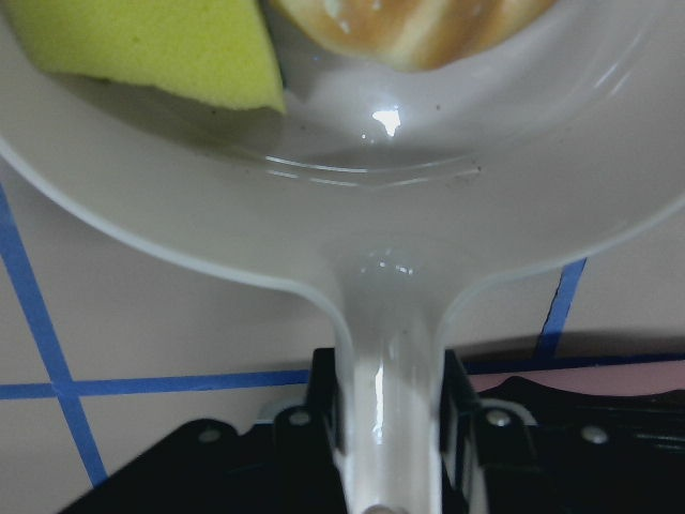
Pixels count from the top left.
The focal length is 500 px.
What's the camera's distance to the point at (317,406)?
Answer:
about 116 millimetres
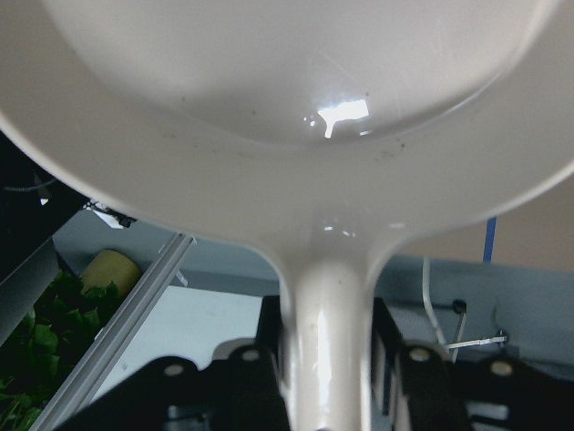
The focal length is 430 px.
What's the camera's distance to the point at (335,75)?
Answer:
about 184 millimetres
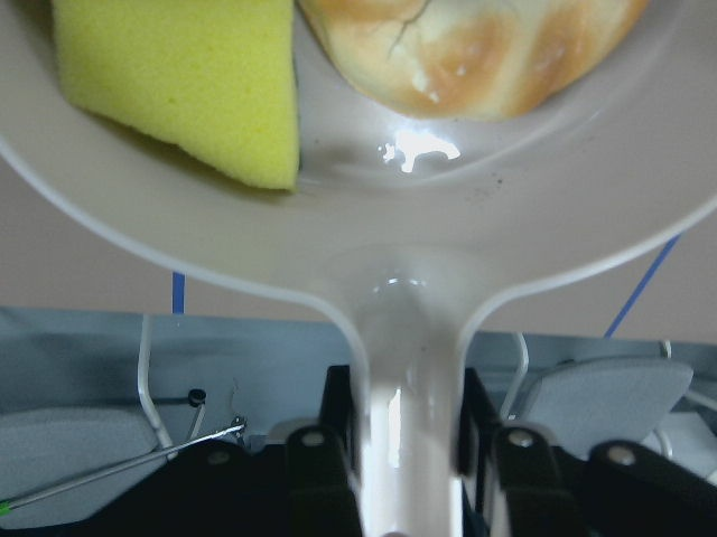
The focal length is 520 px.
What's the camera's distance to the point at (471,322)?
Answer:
about 139 millimetres
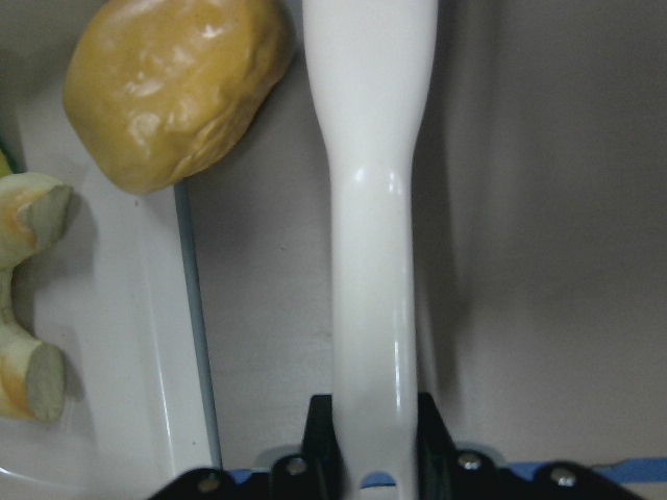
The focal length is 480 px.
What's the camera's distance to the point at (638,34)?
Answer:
about 178 millimetres
